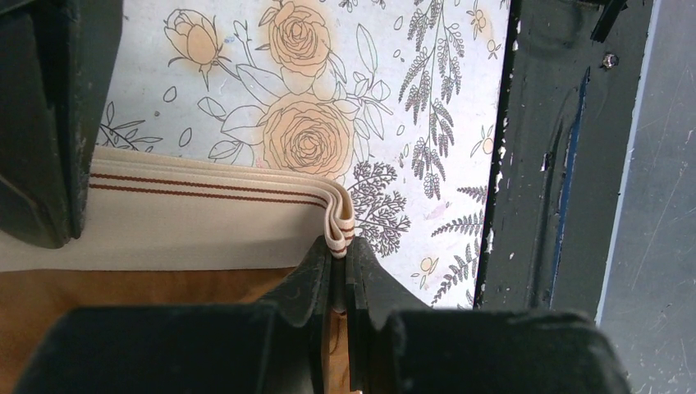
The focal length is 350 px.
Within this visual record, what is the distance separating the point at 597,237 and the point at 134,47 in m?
0.291

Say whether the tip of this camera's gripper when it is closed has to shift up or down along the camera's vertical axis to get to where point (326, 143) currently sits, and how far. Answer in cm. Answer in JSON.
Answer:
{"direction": "up", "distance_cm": 4.4}

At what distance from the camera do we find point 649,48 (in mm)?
239

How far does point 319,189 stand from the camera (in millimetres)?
142

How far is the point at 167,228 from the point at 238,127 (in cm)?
4.6

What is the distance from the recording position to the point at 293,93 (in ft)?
0.472

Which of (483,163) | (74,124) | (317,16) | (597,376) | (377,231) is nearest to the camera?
(597,376)

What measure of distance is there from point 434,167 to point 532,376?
156 millimetres

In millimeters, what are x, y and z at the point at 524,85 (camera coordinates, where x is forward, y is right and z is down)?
(198, 99, -65)

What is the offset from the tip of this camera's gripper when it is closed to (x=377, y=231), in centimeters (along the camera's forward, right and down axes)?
(2.2, 1.6, -0.4)

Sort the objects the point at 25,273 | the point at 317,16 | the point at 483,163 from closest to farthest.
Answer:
1. the point at 25,273
2. the point at 317,16
3. the point at 483,163

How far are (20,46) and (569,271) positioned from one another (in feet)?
0.930

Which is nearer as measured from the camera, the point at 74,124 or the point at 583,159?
the point at 74,124

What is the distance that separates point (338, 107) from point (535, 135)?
12.7 cm

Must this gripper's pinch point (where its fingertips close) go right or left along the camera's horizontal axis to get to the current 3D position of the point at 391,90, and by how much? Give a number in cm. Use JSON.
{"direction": "right", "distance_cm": 2.2}

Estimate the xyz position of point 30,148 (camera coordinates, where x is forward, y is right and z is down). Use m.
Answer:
(0.074, -0.068, -0.011)

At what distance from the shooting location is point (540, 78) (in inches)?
7.94

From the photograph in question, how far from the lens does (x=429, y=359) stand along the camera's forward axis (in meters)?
0.030

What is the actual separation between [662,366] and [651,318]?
0.215 ft

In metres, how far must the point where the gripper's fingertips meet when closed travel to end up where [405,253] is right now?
0.045

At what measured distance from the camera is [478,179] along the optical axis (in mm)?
194

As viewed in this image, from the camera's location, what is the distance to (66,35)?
0.231ft

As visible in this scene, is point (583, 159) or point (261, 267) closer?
point (261, 267)

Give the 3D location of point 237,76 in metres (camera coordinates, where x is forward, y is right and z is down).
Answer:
(0.134, -0.043, -0.047)

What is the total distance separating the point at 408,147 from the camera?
0.171 m

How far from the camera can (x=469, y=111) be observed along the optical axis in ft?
0.605

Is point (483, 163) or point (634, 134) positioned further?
point (634, 134)
